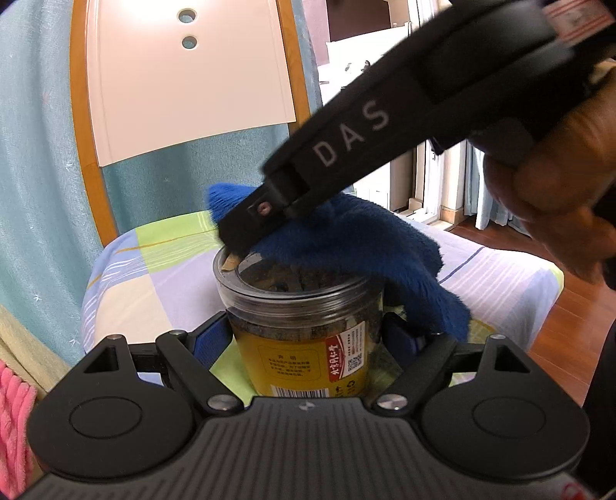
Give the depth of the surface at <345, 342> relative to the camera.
Approximately 4.5 inches.
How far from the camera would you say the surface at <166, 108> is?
Approximately 13.4 inches.
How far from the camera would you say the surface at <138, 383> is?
Approximately 2.5 inches.
